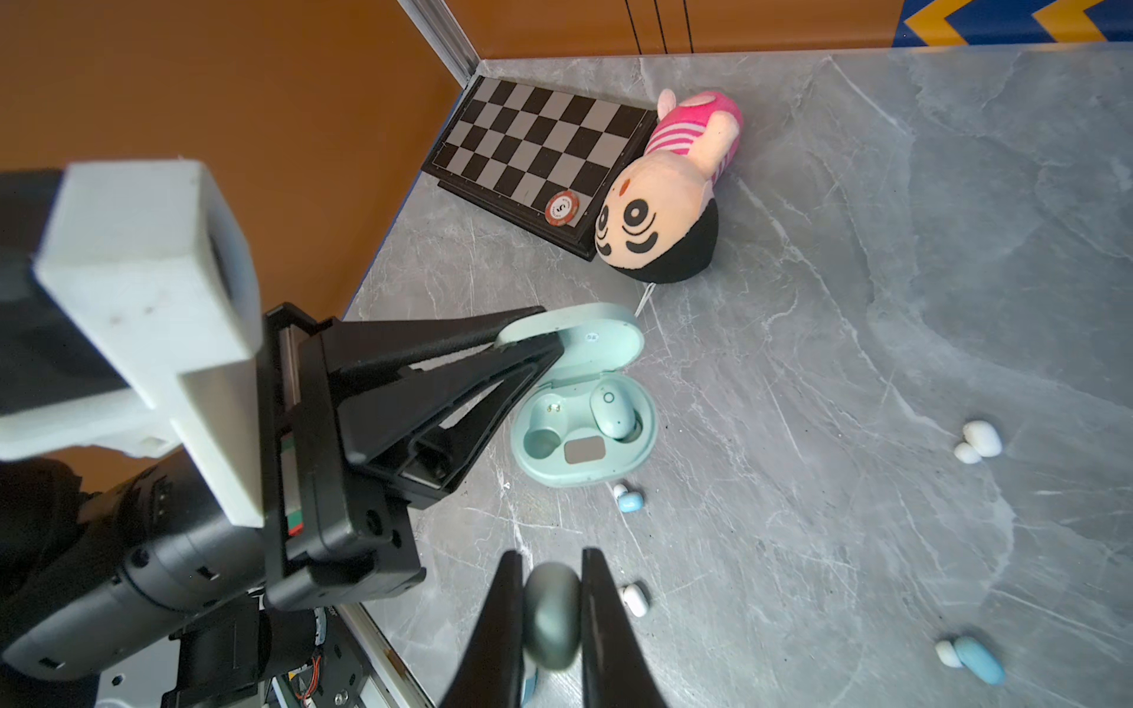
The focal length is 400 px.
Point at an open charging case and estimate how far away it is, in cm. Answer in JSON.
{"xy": [583, 466], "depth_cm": 15.0}
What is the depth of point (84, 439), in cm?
7.9
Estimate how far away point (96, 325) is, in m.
0.064
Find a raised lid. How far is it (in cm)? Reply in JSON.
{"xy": [589, 337], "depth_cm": 14.8}
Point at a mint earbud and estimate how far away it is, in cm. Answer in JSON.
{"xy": [550, 618], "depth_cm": 8.6}
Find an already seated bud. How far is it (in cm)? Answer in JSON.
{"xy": [612, 413], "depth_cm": 15.1}
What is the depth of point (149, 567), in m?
0.130
